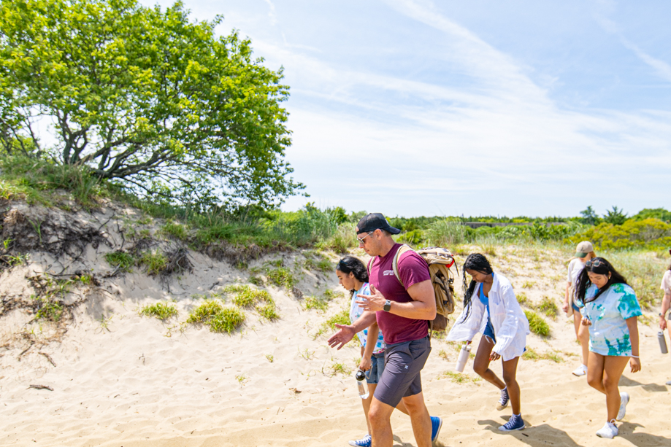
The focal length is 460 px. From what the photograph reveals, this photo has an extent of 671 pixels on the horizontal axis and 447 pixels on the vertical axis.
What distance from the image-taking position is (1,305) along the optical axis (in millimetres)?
8237

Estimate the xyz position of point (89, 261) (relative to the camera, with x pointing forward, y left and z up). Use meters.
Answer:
(9.63, 4.98, -0.81)

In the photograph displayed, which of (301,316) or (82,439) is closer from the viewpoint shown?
(82,439)

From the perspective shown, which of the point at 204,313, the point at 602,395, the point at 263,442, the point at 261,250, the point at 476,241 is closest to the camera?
the point at 263,442

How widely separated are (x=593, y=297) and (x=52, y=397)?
723 centimetres

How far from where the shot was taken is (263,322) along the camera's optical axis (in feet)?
30.0

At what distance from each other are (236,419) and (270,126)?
27.2ft

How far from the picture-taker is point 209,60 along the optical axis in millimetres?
11994

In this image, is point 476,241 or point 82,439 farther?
point 476,241

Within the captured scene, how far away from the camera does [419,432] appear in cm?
395

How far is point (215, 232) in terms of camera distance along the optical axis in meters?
11.3

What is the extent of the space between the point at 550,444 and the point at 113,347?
691 cm

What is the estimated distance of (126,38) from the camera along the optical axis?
38.9ft

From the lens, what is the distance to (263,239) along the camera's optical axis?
1145cm

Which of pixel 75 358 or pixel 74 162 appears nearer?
pixel 75 358

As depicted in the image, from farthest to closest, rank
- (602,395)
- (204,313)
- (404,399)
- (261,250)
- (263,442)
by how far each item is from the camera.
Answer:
(261,250) > (204,313) > (602,395) > (263,442) > (404,399)

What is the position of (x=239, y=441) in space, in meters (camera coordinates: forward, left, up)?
(5.19, 1.09, -2.53)

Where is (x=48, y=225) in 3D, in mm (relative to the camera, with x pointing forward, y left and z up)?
(9826, 5869, -87)

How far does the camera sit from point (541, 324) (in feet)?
31.9

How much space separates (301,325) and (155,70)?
7389 mm

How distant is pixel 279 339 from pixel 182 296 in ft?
7.67

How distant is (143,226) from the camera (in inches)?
431

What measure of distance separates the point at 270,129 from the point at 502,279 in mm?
8448
